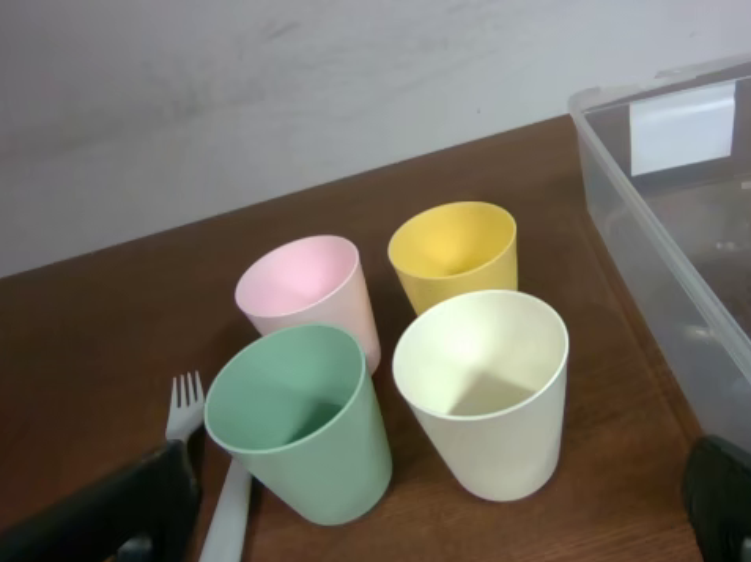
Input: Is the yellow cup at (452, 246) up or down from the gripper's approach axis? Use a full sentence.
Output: In the gripper's frame, the vertical direction toward the yellow cup at (452, 246) is down.
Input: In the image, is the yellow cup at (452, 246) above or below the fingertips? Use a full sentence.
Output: The yellow cup at (452, 246) appears above the fingertips in the image.
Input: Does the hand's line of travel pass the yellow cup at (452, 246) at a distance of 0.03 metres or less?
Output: no
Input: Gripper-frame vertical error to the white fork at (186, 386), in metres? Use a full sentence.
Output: The TCP, moving up or down in the tool frame to center on the white fork at (186, 386), needs to go 0.160 metres down.
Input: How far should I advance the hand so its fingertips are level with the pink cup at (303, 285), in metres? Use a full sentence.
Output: The along-axis distance from the fingertips to the pink cup at (303, 285) works out to 0.235 metres.
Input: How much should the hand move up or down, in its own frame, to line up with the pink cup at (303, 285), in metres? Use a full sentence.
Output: The TCP, moving up or down in gripper coordinates to center on the pink cup at (303, 285), needs to go 0.078 metres down.
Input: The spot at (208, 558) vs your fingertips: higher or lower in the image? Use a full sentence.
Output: The spot at (208, 558) is lower in the image.
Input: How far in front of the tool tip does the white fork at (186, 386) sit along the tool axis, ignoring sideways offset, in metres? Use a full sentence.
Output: Moving straight along its axis, the tool tip reaches the level of the white fork at (186, 386) after 0.231 metres.
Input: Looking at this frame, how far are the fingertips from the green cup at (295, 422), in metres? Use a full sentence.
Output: Measured at the fingertips, my distance to the green cup at (295, 422) is 0.219 metres.
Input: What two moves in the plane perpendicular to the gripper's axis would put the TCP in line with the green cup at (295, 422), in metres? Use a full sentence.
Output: The in-plane displacement from the gripper axis to the green cup at (295, 422) amounts to 0.086 metres left and 0.127 metres down.
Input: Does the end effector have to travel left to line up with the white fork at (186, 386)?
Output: yes
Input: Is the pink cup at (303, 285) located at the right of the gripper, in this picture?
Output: no
